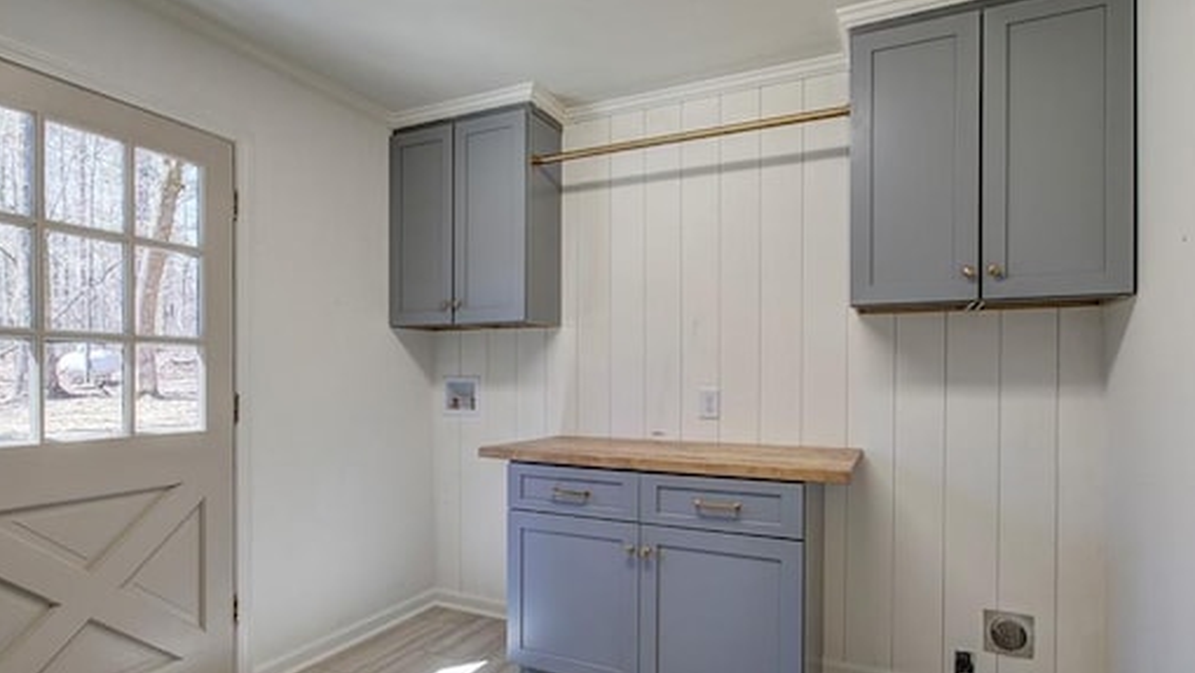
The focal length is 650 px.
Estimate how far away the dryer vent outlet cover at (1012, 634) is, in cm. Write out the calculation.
Edges: (983, 634), (1035, 634)
True size ≈ 18.2 cm
Apparent size = 1035 − 983 = 52 px
Depth = focal length × true size / apparent size = 650 × 18.2 / 52 = 227.5 cm
